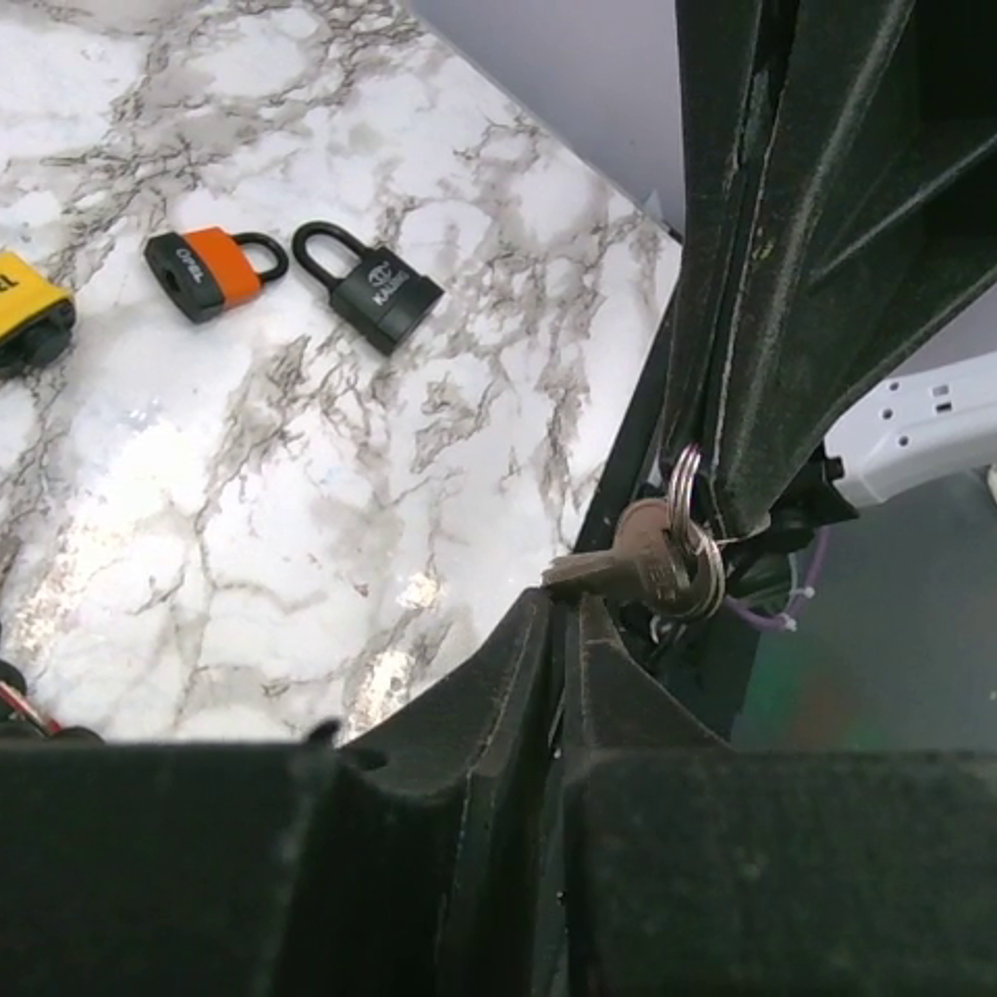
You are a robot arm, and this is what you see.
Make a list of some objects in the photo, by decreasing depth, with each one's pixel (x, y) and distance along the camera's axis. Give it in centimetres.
1. black padlock: [383, 298], 48.5 cm
2. orange plastic object: [237, 281], 44.3 cm
3. orange and black padlock: [206, 273], 42.9 cm

